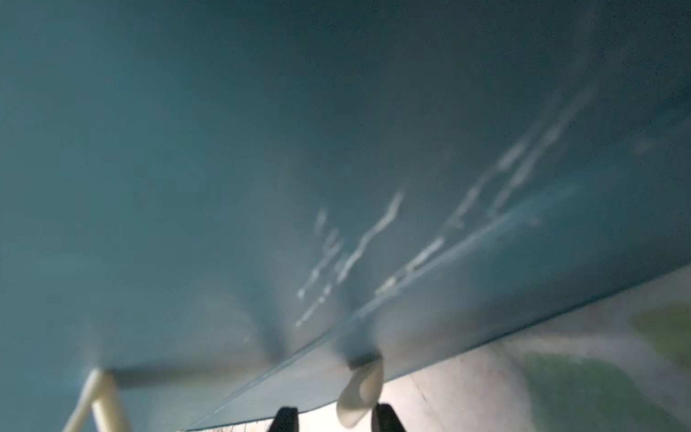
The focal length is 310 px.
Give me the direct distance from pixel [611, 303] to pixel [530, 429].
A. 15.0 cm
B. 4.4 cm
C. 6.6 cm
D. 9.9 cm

B

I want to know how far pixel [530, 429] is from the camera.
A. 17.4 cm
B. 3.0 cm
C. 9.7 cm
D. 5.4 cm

C

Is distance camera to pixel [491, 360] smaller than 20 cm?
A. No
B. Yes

B

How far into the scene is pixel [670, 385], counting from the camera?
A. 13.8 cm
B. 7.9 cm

B

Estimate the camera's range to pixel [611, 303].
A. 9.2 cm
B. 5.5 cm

A

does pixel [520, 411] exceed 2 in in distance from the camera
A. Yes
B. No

A

